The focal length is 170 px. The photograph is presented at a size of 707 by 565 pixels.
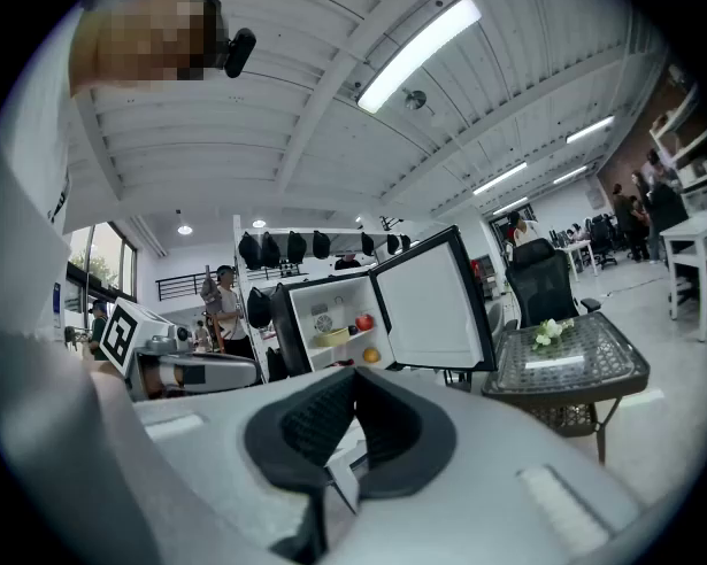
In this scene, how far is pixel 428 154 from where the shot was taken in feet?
7.267

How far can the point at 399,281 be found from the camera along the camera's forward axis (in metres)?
0.657

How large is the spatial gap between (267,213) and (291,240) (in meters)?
1.893

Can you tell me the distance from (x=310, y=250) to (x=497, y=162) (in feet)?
13.173

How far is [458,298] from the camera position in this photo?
47.9 cm

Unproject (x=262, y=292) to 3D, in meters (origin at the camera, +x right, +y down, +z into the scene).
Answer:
(-0.632, 0.069, 1.130)

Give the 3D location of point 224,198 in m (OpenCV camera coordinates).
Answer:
(-1.566, -1.021, 1.705)

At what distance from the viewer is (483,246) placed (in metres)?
3.841

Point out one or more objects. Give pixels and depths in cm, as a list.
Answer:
- orange [370,354]: 79.0 cm

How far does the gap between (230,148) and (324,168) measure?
3.907ft

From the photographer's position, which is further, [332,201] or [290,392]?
[332,201]

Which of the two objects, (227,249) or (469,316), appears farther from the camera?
(227,249)

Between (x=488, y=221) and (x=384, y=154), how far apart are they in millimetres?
4050

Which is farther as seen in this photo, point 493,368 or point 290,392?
point 493,368

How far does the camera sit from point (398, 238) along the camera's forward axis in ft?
6.887

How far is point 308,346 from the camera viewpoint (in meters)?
0.755

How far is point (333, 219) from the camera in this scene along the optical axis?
337.0cm

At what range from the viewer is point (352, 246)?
2.174 meters
